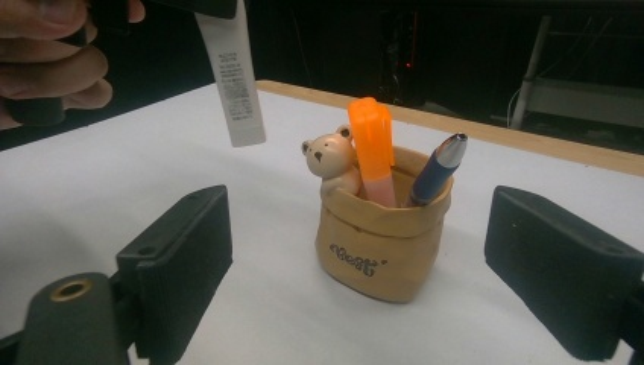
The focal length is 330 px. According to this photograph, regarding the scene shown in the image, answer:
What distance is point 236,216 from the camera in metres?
0.295

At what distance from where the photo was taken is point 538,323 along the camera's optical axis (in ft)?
0.638

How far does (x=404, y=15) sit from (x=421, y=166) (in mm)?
1990

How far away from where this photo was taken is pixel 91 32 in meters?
0.179

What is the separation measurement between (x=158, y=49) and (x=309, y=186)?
95.9 centimetres

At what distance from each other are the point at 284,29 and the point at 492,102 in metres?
1.067

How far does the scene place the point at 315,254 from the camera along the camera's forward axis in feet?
0.823

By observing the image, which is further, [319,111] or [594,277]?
[319,111]

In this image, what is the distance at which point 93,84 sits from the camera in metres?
0.194

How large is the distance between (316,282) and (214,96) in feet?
1.467

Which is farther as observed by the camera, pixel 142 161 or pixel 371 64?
pixel 371 64

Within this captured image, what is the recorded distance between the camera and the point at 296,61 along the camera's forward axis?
1.482 m

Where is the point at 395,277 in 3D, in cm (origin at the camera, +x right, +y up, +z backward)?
(4.3, -5.6, -19.5)

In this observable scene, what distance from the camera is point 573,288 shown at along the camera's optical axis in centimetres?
6.5

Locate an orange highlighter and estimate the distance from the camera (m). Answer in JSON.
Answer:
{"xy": [374, 149], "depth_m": 0.166}

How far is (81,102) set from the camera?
205 mm

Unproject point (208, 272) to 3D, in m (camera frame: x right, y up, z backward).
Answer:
(-0.028, -0.022, -0.081)

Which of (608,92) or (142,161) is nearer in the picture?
(142,161)
